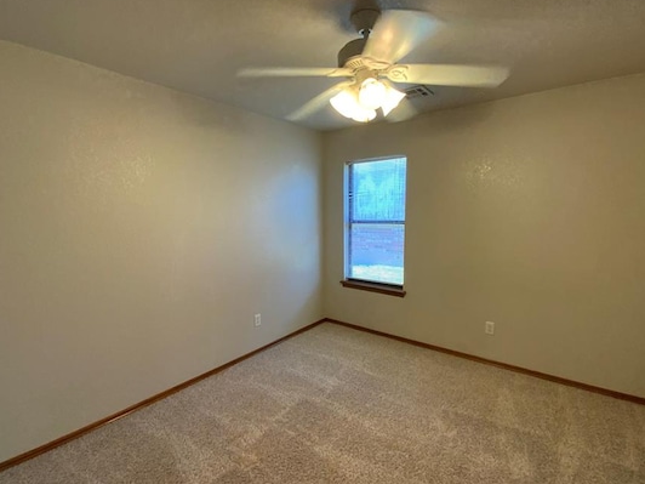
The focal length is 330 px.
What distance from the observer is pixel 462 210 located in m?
3.02

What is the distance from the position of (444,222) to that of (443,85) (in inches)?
48.3

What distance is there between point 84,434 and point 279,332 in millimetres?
1799

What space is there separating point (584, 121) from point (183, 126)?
3.01 m

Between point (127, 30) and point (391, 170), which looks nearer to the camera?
point (127, 30)

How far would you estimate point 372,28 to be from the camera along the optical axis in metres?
1.55

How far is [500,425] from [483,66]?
2.33 metres

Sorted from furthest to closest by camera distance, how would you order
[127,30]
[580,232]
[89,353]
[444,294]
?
[444,294] > [580,232] > [89,353] > [127,30]

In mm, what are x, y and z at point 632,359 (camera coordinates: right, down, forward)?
(2246, 853, 2388)

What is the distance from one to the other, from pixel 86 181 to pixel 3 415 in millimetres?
1397

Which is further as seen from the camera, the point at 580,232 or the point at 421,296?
the point at 421,296

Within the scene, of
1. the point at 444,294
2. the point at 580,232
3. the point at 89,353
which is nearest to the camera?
the point at 89,353

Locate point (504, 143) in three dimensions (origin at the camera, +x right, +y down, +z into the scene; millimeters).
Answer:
(1529, -824, 2762)

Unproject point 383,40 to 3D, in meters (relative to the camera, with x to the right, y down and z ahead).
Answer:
(0.32, -1.05, 1.71)

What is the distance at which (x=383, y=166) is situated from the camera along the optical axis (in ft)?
11.8

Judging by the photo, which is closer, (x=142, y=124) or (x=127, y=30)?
(x=127, y=30)

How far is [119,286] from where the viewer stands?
2242mm

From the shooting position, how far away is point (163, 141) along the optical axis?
2417 millimetres

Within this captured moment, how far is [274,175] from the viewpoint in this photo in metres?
3.30

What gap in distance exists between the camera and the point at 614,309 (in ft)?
7.95

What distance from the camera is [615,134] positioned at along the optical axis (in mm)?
2331

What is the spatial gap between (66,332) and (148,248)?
712 mm

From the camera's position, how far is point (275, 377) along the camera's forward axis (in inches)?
109
